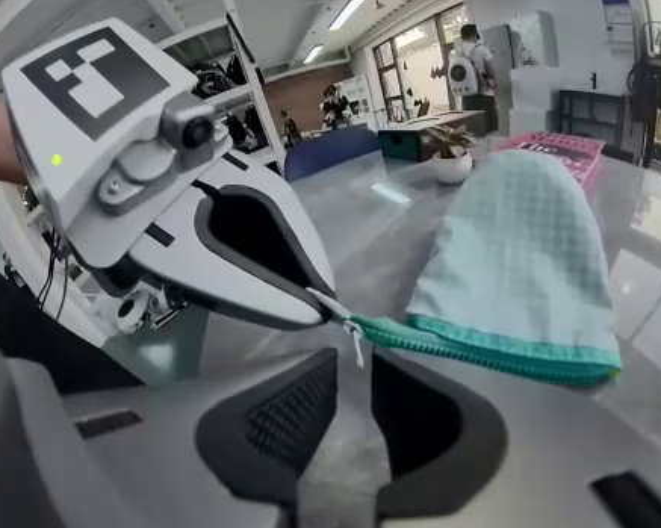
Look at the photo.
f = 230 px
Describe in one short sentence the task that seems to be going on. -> A zipper on a light-coloured fabric pouch is being pulled by a gripper.
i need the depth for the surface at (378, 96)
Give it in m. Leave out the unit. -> 4.421
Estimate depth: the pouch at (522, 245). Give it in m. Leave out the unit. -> 0.123
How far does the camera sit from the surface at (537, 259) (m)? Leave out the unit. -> 0.114
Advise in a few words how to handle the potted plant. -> Hold the pot, not the leaves.
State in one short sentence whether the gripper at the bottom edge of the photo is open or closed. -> The gripper at the bottom edge is open, with a gap between its jaws.
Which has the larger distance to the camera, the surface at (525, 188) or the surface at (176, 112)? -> surface at (525, 188)
